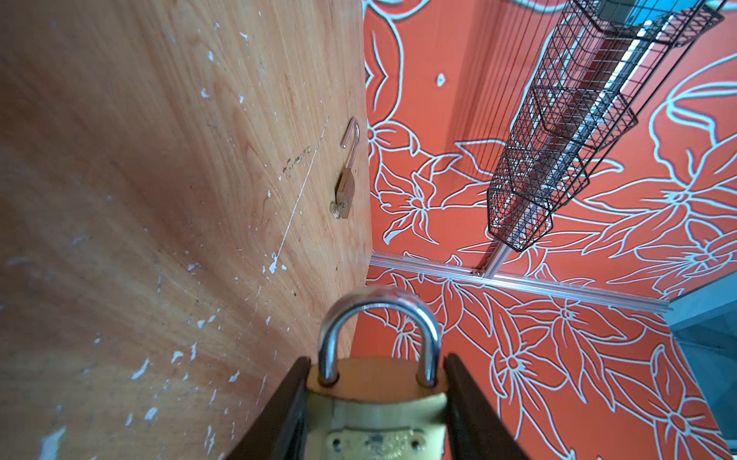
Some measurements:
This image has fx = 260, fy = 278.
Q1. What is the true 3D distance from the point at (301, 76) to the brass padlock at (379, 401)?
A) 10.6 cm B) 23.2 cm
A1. B)

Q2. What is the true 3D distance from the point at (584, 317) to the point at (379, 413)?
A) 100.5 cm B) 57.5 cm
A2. A)

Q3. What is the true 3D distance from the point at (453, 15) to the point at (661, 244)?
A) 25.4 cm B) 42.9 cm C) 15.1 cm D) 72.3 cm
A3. D)

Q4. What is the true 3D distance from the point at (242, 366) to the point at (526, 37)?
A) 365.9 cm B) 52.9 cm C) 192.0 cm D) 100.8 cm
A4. B)

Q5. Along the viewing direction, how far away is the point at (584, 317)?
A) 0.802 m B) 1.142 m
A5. A)

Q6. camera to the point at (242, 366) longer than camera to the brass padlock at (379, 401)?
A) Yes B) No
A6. A)

